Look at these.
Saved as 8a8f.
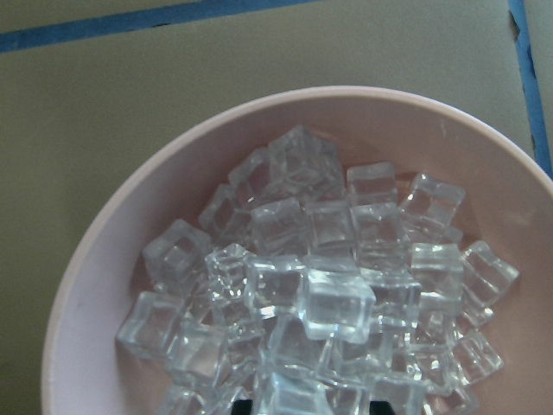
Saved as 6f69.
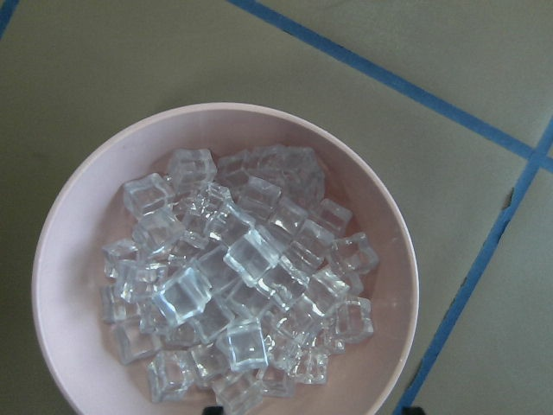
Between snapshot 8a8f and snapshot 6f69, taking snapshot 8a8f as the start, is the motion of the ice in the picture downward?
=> no
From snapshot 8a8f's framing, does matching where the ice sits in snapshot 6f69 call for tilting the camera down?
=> yes
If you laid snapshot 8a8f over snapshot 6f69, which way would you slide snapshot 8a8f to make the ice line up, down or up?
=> up
